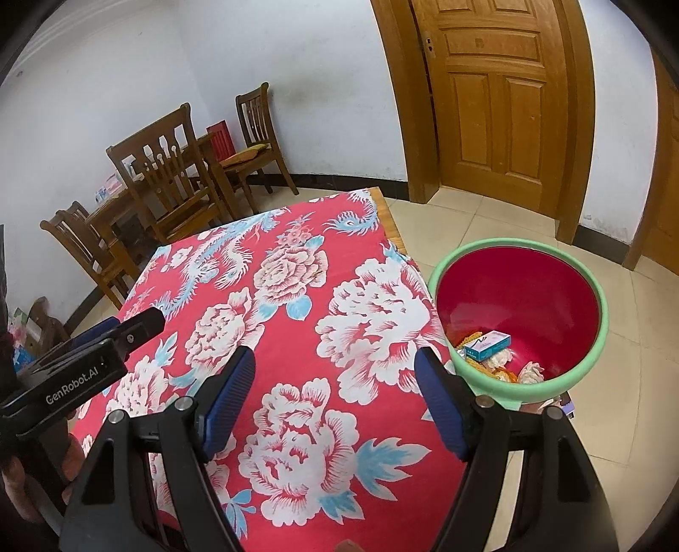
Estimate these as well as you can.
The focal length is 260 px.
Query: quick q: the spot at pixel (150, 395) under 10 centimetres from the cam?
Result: No.
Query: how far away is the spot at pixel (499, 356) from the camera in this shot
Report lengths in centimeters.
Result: 40.4
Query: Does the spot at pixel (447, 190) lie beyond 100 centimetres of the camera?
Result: Yes.
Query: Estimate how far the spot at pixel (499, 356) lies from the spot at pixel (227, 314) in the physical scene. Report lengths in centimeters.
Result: 46.4
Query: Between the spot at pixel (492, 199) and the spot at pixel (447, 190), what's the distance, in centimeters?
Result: 29.5
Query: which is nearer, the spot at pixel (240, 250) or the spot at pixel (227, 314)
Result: spot at pixel (227, 314)
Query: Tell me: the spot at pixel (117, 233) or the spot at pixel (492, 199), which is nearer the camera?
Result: spot at pixel (492, 199)
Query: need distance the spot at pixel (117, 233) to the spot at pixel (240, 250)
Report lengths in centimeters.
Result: 203.9
